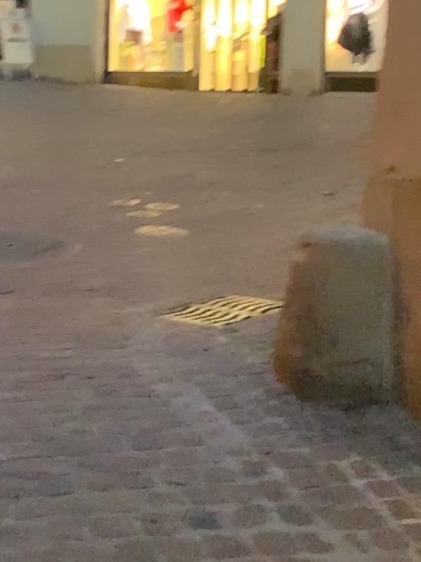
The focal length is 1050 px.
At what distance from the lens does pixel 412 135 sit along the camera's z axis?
10.5ft

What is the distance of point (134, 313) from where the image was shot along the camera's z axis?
162 inches

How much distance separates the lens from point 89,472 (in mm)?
2755

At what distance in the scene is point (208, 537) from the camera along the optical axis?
2491 millimetres

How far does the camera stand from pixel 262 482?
277cm

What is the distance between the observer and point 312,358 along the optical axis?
333 cm
